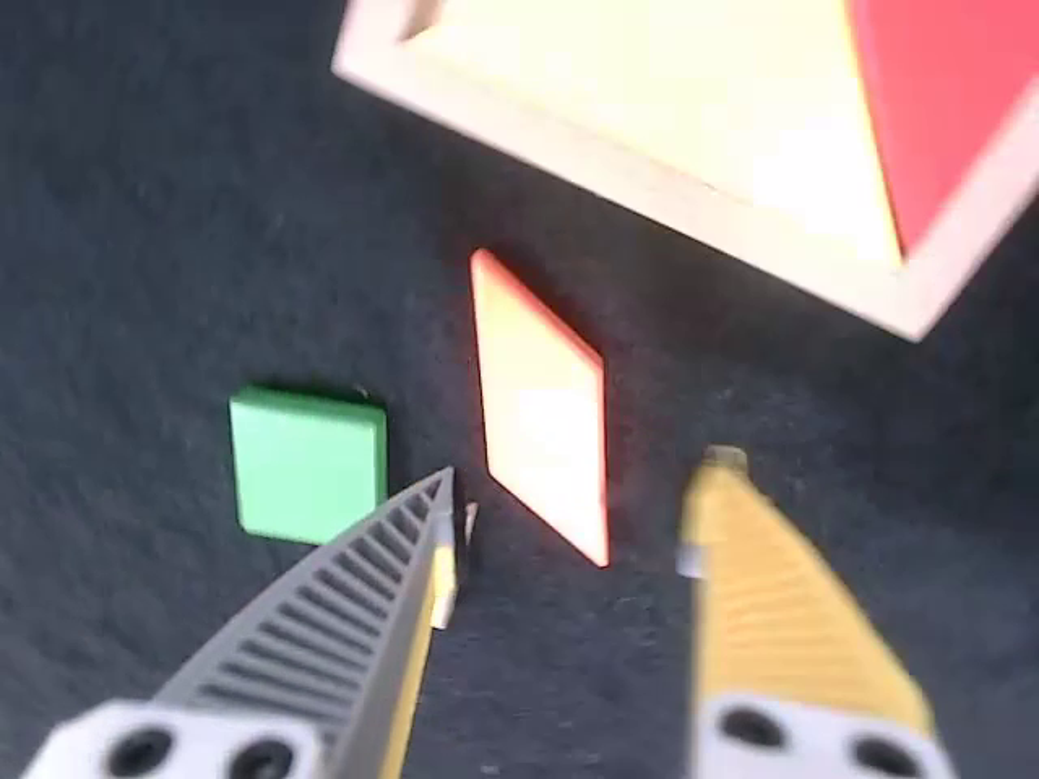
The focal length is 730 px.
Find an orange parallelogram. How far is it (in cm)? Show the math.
Position in the image: (544, 408)
Edges: (482, 413), (605, 402)
Size in pixels = sqrt((605 - 482)^2 + (413 - 402)^2) = 123 px
Real size: about 2.6 cm
Depth = focal length * real size / size in pixels = 730 * 2.6 / 123 = 15.4 cm
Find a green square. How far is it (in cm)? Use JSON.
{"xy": [310, 463], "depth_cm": 16.7}
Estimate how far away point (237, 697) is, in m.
0.080
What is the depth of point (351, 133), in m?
0.145
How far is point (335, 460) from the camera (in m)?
0.165
